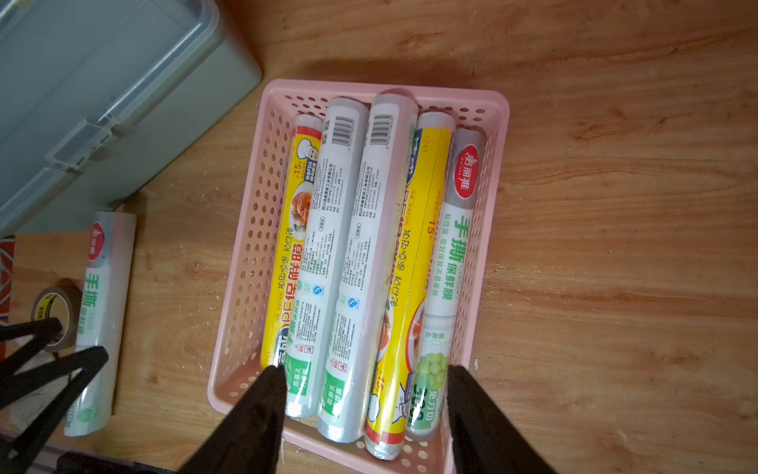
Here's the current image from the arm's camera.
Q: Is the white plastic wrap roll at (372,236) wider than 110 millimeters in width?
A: No.
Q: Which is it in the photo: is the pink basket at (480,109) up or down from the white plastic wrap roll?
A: up
